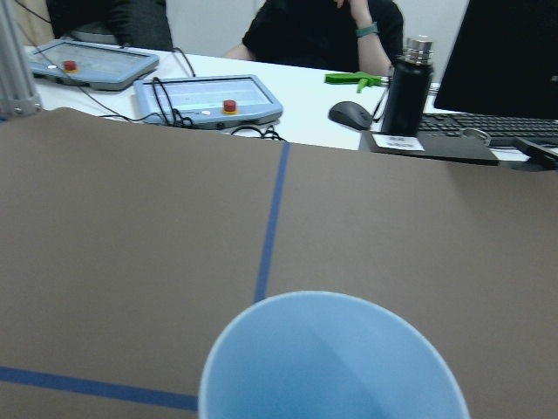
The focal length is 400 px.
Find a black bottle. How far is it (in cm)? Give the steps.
Position in the image: (410, 86)
Edge pixels: (391, 81), (428, 90)
Size in pixels = √((428 − 391)² + (90 − 81)²) = 38 px
Physical size ≈ 6.5 cm
Depth = focal length × physical size / size in pixels = 400 × 6.5 / 38 = 68.4 cm
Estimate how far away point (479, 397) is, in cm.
30.1
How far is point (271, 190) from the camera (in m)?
0.496
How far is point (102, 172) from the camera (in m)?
0.498
